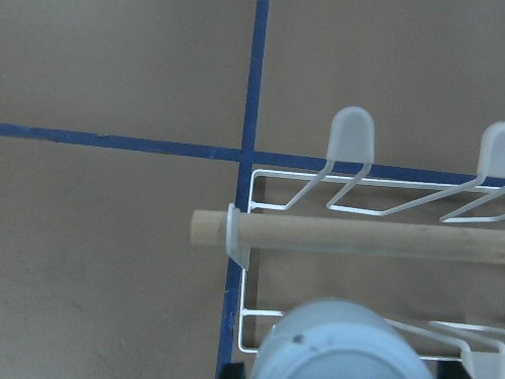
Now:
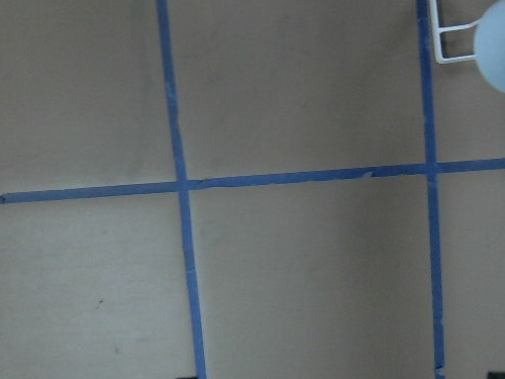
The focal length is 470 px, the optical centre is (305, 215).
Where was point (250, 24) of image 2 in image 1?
[14, 259]
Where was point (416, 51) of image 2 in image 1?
[215, 328]
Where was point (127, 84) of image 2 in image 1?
out of view
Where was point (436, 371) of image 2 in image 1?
out of view
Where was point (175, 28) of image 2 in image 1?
out of view
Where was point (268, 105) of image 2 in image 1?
[8, 366]
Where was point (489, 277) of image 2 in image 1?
out of view
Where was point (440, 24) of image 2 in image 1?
[247, 302]
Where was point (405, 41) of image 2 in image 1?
[203, 314]
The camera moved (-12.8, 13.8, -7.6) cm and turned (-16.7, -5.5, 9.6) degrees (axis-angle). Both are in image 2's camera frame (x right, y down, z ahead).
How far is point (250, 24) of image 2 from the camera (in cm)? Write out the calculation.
Match in image 1: (14, 259)
Lens distortion: small
Without the rotation = (14, 259) rotated by (16.7, 5.5, -9.6) degrees = (72, 165)
Parallax in x = 72 - 250 = -178 px
Pixels from centre = 72 - 305 = -233 px
Depth = (focal length × move right - pixels from centre × move ahead) / parallax = (470 × (-12.8) - (-233) × (-7.6)) / (-178) = (-6016 - 1770.8) / (-178) = -7786.8 / (-178) = 43.7 cm
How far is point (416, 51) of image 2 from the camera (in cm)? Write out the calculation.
Match in image 1: (215, 328)
Lens distortion: small
Without the rotation = (215, 328) rotated by (16.7, 5.5, -9.6) degrees = (271, 198)
Parallax in y = 198 - 51 = 147 px
Pixels from centre = 198 - 215 = -17 px
Depth = (focal length × move down - pixels from centre × move ahead) / parallax = (470 × 13.8 - (-17) × (-7.6)) / 147 = (6486 - 129.2) / 147 = 6356.8 / 147 = 43.2 cm
